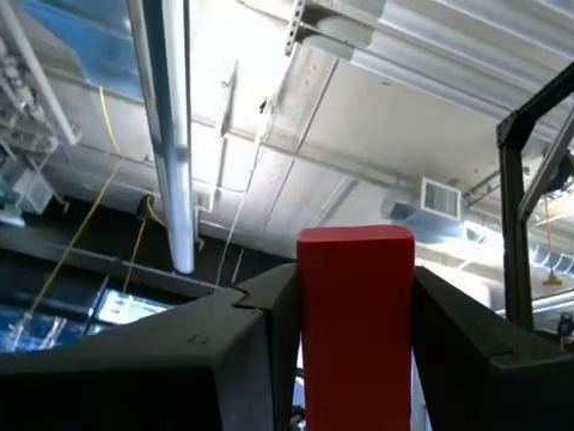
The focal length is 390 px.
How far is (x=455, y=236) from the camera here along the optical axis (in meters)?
3.525

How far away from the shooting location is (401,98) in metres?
2.727

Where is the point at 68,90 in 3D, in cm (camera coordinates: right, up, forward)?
(-175.2, 100.6, 323.9)

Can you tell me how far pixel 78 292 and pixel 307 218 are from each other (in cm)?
264.1

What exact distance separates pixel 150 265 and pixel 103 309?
0.676m

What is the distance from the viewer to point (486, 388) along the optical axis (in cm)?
5.9

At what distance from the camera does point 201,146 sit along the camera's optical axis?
3679 millimetres

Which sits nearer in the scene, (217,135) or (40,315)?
(217,135)

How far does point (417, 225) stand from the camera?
352.8 cm

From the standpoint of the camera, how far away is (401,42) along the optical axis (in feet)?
6.590

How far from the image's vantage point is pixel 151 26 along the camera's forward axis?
4.723ft

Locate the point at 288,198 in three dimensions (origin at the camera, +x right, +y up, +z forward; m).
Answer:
(0.026, 0.187, 4.212)

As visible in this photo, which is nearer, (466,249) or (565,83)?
(565,83)

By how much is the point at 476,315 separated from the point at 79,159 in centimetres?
463.9

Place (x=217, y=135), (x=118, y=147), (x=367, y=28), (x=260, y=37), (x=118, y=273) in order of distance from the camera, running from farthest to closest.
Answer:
(x=118, y=273), (x=118, y=147), (x=217, y=135), (x=260, y=37), (x=367, y=28)

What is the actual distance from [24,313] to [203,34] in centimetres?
340.1

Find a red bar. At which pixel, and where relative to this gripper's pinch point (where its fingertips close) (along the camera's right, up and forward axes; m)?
(355, 259), offset (-0.001, 0.009, -0.014)

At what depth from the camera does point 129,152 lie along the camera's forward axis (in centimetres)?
386.1
